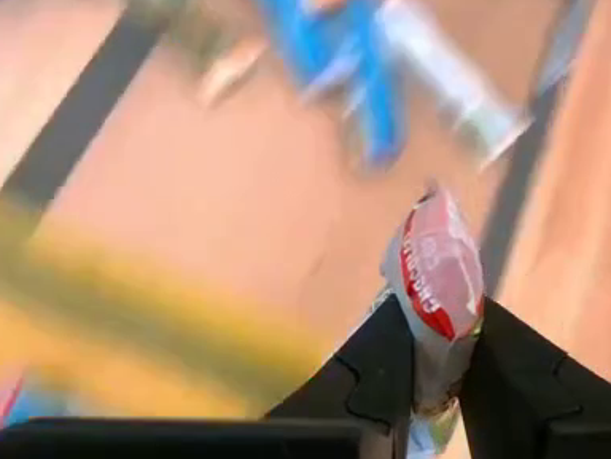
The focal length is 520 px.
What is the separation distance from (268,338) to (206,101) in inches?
5.97

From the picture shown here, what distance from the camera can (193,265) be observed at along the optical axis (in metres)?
0.309

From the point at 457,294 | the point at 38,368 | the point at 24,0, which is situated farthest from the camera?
the point at 24,0

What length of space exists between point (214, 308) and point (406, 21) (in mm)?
227

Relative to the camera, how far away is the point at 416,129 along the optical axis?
355 mm

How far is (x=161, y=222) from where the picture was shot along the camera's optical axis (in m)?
0.310

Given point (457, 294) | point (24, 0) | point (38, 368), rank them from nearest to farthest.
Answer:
point (457, 294)
point (38, 368)
point (24, 0)

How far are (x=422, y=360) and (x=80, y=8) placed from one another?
0.329 metres

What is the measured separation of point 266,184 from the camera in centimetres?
32.7

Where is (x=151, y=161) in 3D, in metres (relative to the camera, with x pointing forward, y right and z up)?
(0.316, -0.090, 0.040)

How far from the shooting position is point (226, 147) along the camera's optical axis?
0.327 m

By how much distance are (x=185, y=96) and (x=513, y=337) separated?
11.41 inches

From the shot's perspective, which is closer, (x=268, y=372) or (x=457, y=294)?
(x=457, y=294)

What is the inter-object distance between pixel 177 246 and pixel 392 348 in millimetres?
249

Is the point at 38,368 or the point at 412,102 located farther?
the point at 412,102

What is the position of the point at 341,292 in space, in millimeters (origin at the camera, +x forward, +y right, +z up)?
(321, 23, -39)

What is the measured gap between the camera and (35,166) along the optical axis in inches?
11.97

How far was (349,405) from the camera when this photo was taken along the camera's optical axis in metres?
0.060

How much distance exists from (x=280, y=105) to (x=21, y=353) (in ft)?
0.664

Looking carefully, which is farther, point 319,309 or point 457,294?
point 319,309

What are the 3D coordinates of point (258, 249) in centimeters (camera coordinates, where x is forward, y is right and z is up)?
(31.7, -2.7, -1.2)

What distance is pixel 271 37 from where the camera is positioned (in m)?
0.348

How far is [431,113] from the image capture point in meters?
0.359
